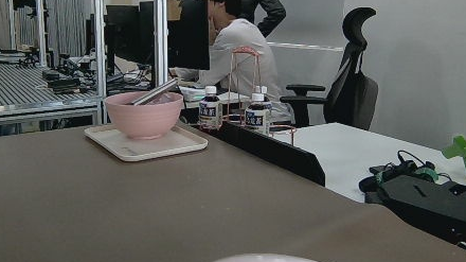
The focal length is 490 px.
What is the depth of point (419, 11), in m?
2.846
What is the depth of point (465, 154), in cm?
117.8
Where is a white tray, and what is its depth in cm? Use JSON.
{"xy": [178, 141], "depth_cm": 118.9}
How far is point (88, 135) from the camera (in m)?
1.236
